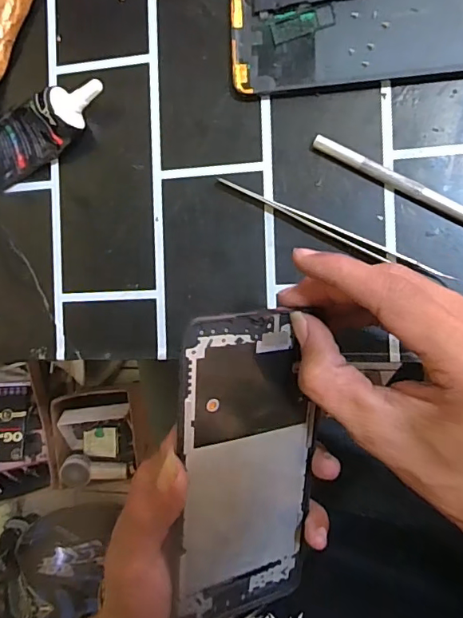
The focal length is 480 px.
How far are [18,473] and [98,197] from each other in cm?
94.8

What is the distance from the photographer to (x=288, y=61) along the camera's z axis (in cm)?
28.8

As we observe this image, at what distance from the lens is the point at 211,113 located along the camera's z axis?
299 mm

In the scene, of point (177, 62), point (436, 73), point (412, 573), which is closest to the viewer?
point (436, 73)

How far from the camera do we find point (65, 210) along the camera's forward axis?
317 mm

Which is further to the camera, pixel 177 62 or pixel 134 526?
pixel 177 62

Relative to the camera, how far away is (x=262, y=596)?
0.851 ft

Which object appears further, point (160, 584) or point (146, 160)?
point (146, 160)

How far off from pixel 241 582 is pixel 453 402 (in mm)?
153

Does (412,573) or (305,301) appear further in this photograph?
(412,573)

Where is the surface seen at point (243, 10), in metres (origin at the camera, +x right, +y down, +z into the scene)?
(0.007, -0.183, 0.291)

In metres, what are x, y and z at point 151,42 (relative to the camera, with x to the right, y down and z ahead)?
(-0.051, -0.171, 0.305)

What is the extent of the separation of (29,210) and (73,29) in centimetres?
12.4

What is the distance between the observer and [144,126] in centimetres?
30.6

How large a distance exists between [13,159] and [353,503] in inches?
13.36

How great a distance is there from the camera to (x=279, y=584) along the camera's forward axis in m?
0.26

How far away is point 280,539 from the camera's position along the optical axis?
0.26 meters

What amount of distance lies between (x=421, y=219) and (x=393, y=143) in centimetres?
4.8

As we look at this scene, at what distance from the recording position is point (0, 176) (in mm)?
318

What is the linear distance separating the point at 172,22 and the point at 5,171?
0.476 ft

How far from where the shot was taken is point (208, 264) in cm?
30.3

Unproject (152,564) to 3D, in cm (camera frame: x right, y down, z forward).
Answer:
(-3.5, 11.5, 22.0)

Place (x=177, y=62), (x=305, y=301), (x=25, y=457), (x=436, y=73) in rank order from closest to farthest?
(x=305, y=301) < (x=436, y=73) < (x=177, y=62) < (x=25, y=457)
